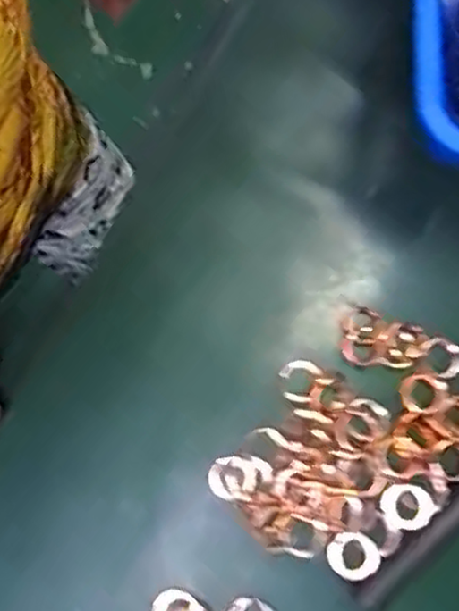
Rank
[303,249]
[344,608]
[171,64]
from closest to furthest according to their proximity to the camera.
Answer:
[344,608], [303,249], [171,64]

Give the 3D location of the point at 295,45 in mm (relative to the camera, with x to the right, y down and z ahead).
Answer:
(55, -217, 564)

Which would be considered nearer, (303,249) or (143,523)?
(143,523)

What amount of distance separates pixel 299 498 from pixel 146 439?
110 mm

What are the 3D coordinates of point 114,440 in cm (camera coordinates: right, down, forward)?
(-8.0, 9.2, 49.3)

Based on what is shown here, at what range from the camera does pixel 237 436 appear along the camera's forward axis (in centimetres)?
49.6

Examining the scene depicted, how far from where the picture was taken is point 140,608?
471 mm

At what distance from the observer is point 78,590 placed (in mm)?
471

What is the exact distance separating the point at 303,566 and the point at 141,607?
0.11 metres

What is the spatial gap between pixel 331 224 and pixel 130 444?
0.22m

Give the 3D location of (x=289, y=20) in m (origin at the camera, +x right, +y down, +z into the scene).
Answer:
(0.050, -0.241, 0.569)

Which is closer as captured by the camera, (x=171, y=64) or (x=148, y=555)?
(x=148, y=555)

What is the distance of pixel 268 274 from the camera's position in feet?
1.72

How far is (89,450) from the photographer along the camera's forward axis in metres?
0.49

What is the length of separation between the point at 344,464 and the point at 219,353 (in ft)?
0.37

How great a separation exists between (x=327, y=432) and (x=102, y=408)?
0.16 meters

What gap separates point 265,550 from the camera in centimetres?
48.3

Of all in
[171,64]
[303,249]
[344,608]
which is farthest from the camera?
[171,64]

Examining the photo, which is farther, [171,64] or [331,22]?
[171,64]

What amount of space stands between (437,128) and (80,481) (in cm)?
32.9

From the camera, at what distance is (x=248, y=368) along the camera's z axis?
1.666 ft

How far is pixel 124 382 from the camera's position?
503 mm

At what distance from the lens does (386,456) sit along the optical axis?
0.49m
